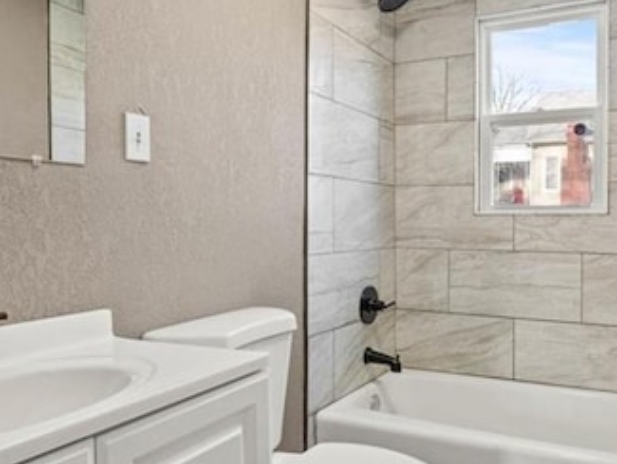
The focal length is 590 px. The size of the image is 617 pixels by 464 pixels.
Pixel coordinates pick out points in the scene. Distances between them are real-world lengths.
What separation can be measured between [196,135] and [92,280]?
529 millimetres

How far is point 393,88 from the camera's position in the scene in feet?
9.70

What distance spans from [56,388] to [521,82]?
2333 mm

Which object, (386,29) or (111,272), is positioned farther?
(386,29)

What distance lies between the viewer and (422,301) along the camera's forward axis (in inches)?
115

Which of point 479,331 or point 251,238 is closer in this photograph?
point 251,238

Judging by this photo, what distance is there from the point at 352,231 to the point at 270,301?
64 centimetres

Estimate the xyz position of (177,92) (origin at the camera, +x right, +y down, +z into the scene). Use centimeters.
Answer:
(-36, -40, 173)

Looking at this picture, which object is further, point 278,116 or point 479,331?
point 479,331

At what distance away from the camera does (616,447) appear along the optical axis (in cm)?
237

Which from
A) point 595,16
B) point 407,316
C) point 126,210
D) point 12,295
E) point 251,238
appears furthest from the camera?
point 407,316

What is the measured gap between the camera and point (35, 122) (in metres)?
1.39

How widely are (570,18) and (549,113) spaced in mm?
441

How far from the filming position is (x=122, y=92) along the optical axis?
5.17ft

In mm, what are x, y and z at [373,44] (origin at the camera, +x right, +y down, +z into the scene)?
(314, -889, 2752)

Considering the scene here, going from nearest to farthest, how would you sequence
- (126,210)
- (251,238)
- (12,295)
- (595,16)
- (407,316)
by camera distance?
(12,295) < (126,210) < (251,238) < (595,16) < (407,316)

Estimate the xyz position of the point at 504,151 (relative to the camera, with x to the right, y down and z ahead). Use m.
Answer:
(0.95, -0.39, 2.74)

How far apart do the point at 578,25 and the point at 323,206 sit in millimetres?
1455

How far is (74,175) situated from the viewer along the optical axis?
57.7 inches

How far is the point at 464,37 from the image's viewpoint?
2768mm

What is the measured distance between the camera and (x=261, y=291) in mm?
2065

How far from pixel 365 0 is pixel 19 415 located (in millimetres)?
2191

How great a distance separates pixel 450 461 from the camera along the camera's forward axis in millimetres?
2070
